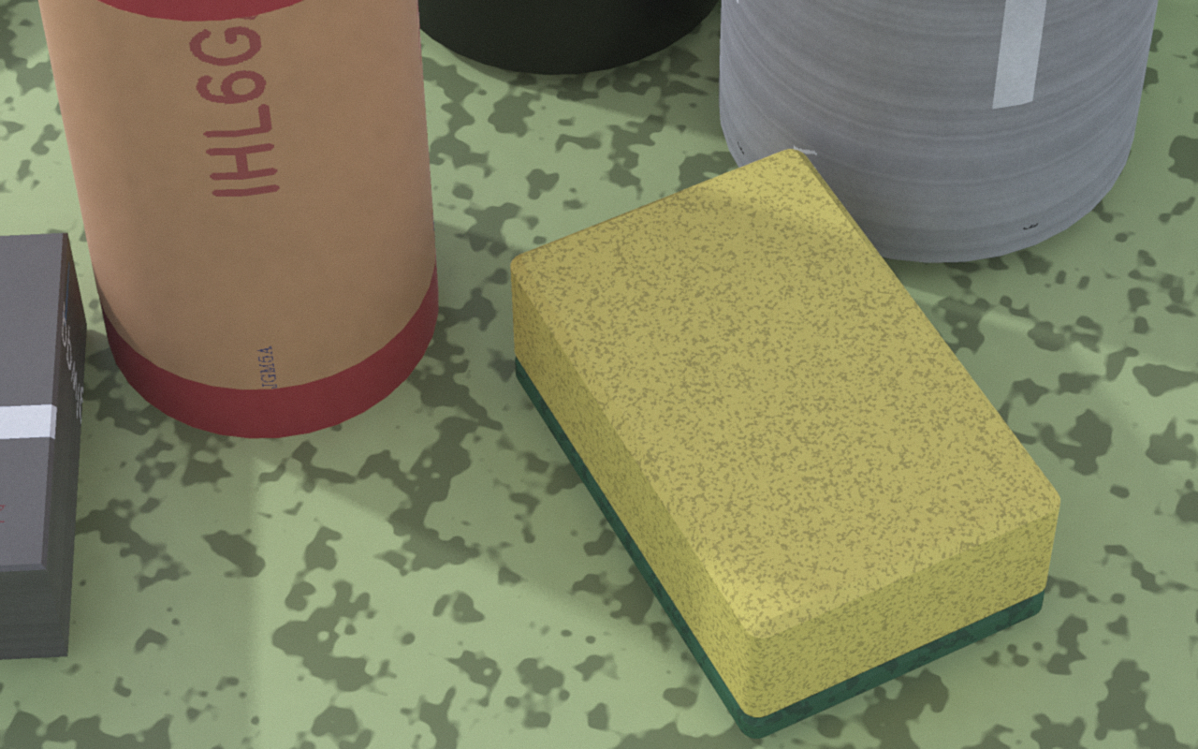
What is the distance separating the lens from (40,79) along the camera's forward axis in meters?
0.666

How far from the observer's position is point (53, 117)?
65.9 centimetres

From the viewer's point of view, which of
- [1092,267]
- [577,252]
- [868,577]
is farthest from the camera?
[1092,267]

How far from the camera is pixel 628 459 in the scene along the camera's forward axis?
567 millimetres

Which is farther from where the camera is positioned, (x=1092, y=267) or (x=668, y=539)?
(x=1092, y=267)

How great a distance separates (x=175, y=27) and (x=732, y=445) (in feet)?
0.395

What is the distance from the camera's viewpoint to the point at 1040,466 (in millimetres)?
603

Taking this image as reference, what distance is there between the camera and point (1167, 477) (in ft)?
1.972

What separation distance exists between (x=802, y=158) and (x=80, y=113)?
0.135 metres

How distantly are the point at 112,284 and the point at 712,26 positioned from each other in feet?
0.490

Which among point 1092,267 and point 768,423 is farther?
point 1092,267

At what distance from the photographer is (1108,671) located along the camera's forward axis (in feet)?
1.886

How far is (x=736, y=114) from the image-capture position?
63.2 cm

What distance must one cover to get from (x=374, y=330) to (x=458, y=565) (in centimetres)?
4.6

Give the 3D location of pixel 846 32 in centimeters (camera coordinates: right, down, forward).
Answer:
(4.4, -6.1, 58.4)

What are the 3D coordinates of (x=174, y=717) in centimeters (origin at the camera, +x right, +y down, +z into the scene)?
(-7.4, 6.0, 57.1)

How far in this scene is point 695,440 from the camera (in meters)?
0.564
